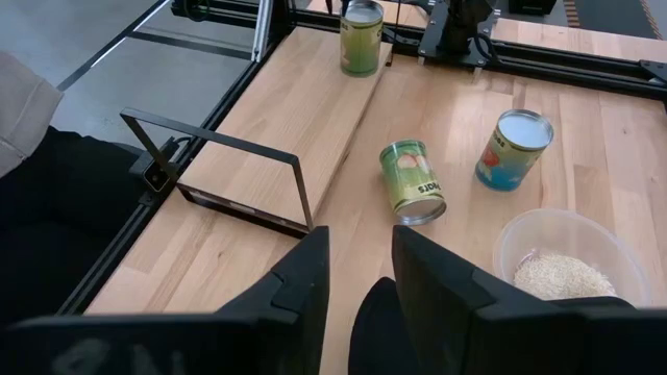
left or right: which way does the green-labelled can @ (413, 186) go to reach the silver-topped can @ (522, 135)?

right

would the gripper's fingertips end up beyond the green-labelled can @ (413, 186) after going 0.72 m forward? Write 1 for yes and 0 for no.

1

